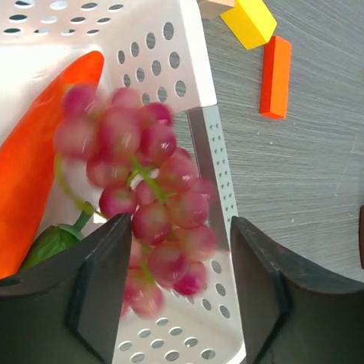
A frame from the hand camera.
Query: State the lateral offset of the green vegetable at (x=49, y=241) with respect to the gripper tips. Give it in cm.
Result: left 6.9
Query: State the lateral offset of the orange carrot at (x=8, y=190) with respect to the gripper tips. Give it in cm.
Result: left 8.1
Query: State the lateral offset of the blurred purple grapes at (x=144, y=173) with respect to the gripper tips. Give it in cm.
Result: left 1.4
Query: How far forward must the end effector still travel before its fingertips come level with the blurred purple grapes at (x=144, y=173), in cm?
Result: 1.3
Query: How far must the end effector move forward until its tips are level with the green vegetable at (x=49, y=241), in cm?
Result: 0.6
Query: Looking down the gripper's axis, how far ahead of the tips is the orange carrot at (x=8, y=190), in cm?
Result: 1.6
